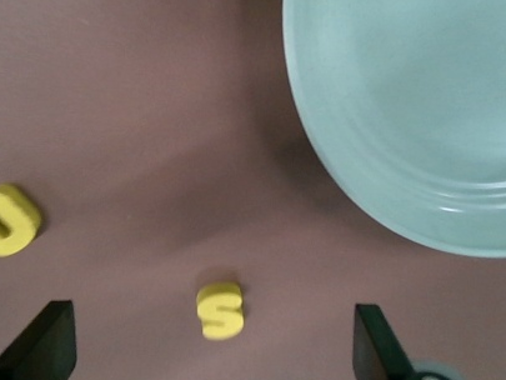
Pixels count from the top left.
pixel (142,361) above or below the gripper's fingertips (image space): below
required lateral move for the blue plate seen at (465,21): right
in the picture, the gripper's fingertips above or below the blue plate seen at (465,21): below
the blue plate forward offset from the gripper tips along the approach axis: 2.7 centimeters
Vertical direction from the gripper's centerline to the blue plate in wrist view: up
